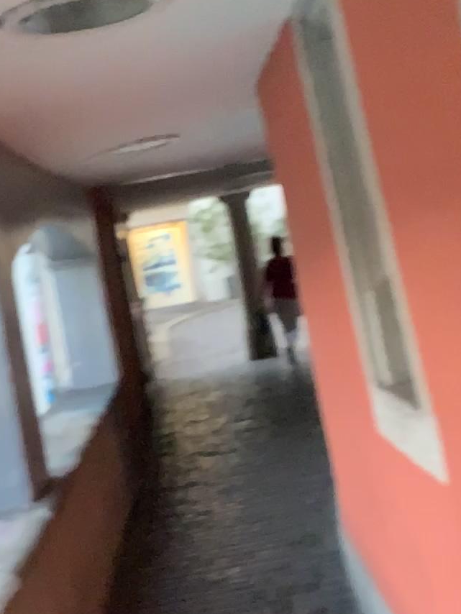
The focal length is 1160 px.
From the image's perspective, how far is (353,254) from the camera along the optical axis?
320cm

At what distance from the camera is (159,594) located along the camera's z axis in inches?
183

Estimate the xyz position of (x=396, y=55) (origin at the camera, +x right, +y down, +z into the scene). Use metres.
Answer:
(0.25, -0.38, 1.76)

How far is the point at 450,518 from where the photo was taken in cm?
226

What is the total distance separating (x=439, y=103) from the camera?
1.72 metres

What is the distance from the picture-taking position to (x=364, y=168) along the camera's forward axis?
2.83m

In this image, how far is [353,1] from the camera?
1.99 meters

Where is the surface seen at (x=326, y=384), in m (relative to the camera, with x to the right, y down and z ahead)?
(0.29, 0.23, 3.51)

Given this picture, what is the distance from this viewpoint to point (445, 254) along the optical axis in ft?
6.46

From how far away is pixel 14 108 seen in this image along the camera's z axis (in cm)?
389

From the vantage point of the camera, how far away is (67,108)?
4.04m
